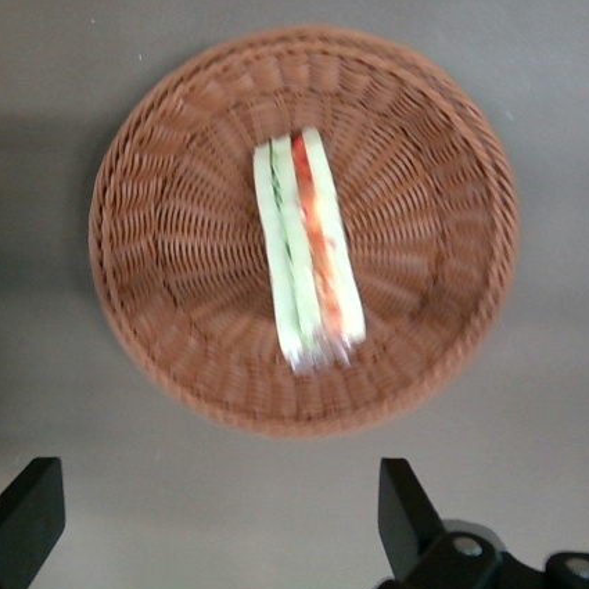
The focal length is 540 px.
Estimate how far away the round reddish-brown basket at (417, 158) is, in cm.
36.8
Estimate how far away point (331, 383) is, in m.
0.44
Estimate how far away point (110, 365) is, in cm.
46.5
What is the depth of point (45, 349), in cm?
46.0
